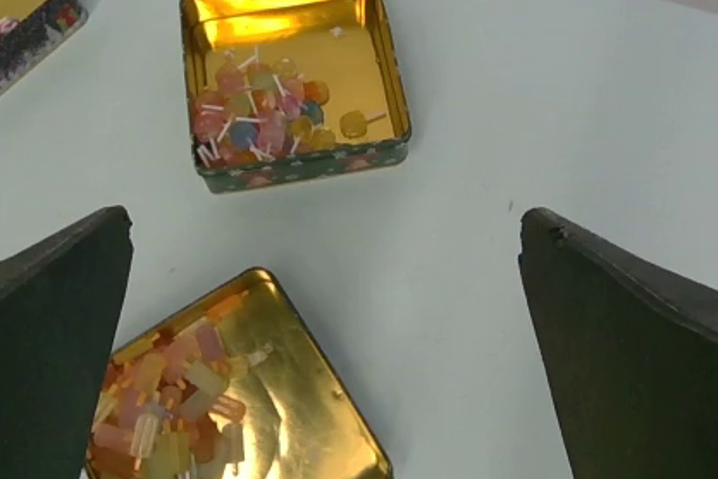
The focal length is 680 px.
Would the gripper still be short of the gold-lined tin at column 314, row 467 after advancing 0.069 meters in the direction it points? Return a boolean.
false
Need the left-right offset of the gold-lined tin at column 314, row 467 wrt the fingertips.
0.009 meters to the left
